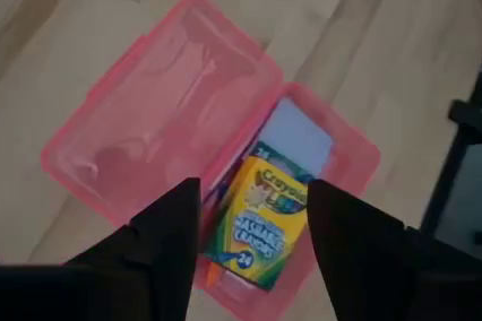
(1) Determine if the end effector, advanced 600 millimetres along its pointing direction, would still be short of the pale notepad at (297, 139).
Solution: No
(2) Determine if the end effector, advanced 100 millimetres along its pointing direction, would still be short of the yellow-green crayon box at (263, 224).
Solution: Yes
(3) How far left or right of the fingertips is the yellow-green crayon box at (263, 224)?
Solution: About 23 millimetres right, I think.
(4) Left or right: where is the pale notepad at (297, 139) relative to the jaws?
Solution: The pale notepad at (297, 139)? right.
(5) Camera frame question: should the TCP go up or down to point at the yellow-green crayon box at (263, 224)?
Solution: Needs to go down.
